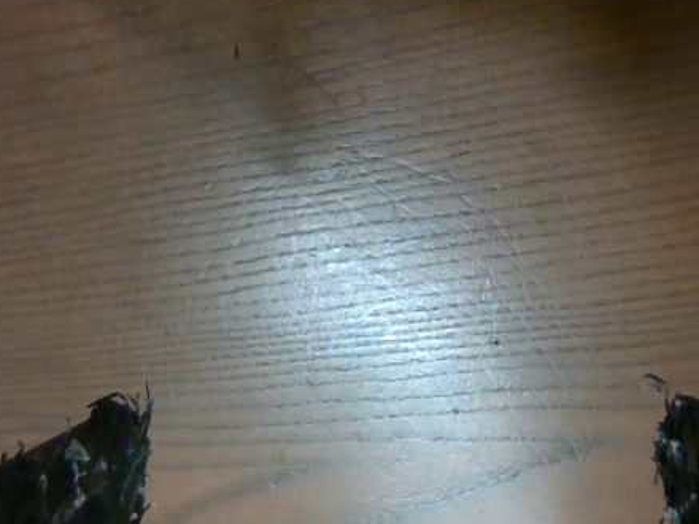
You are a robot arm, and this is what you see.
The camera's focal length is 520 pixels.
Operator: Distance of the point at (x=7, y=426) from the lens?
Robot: About 20.9 cm
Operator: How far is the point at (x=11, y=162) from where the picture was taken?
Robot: About 15.9 cm
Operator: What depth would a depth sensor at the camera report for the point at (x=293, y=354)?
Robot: About 18.0 cm
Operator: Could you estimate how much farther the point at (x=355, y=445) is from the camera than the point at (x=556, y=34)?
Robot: About 7.0 cm
